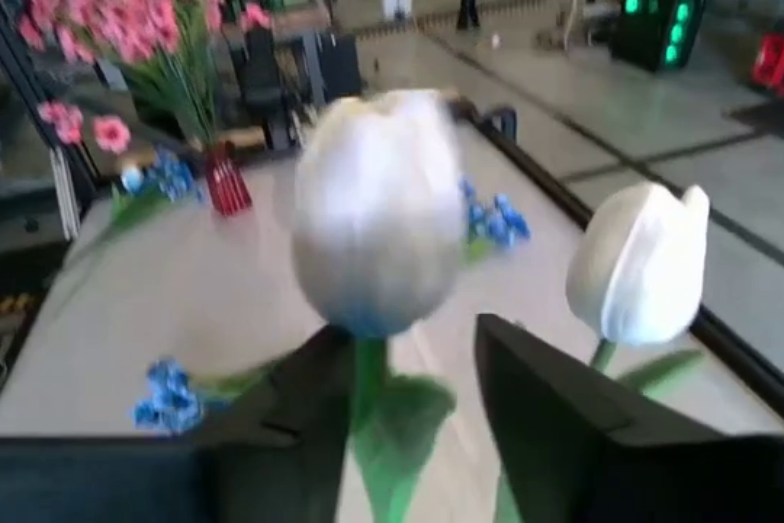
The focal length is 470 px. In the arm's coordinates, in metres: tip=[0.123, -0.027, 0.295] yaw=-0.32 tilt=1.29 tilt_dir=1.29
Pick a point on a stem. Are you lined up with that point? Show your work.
Stem: pixel (372, 365)
Spot straight below the gripper: (408, 339)
Offset right in the picture ~ -0.009 m
Offset up in the picture ~ -0.005 m
Picture right, in the arm's axes = (cos(yaw), sin(yaw)) = (cos(-0.32), sin(-0.32)) = (0.949, -0.315)
Picture up, in the arm's axes = (-sin(yaw), cos(yaw)) = (0.315, 0.949)
Move = offset right * picture right + offset up * picture up = -0.009 * (0.949, -0.315) + (-0.005) * (0.315, 0.949) = (-0.010, -0.002) m
Goal = tip + move = (0.123, -0.027) + (-0.010, -0.002) = (0.113, -0.029) m
Distance to move = sqrt((-0.010)**2 + (-0.002)**2) = 0.010 m
Lined up (within 0.02 m)? 0.010 < 0.02, so yes
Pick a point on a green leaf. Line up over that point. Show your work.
Green leaf: pixel (395, 435)
Spot straight below the gripper: (408, 339)
Offset right in the picture ~ -0.005 m
Offset up in the picture ~ -0.012 m
Picture right, in the arm's axes = (cos(yaw), sin(yaw)) = (cos(-0.32), sin(-0.32)) = (0.949, -0.315)
Picture up, in the arm's axes = (-sin(yaw), cos(yaw)) = (0.315, 0.949)
Move = offset right * picture right + offset up * picture up = -0.005 * (0.949, -0.315) + (-0.012) * (0.315, 0.949) = (-0.009, -0.010) m
Goal = tip + move = (0.123, -0.027) + (-0.009, -0.010) = (0.114, -0.037) m
Distance to move = sqrt((-0.009)**2 + (-0.010)**2) = 0.013 m
Lined up before moving (within 0.02 m)? 0.013 < 0.02, so yes
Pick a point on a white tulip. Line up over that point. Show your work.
White tulip: pixel (382, 215)
Spot straight below the gripper: (408, 339)
Offset right in the picture ~ -0.003 m
Offset up in the picture ~ -0.001 m
Picture right, in the arm's axes = (cos(yaw), sin(yaw)) = (cos(-0.32), sin(-0.32)) = (0.949, -0.315)
Picture up, in the arm's axes = (-sin(yaw), cos(yaw)) = (0.315, 0.949)
Move = offset right * picture right + offset up * picture up = -0.003 * (0.949, -0.315) + (-0.001) * (0.315, 0.949) = (-0.003, 0.000) m
Goal = tip + move = (0.123, -0.027) + (-0.003, 0.000) = (0.120, -0.027) m
Distance to move = sqrt((-0.003)**2 + 0.000**2) = 0.003 m
Lined up before moving (within 0.02 m)? 0.003 < 0.02, so yes
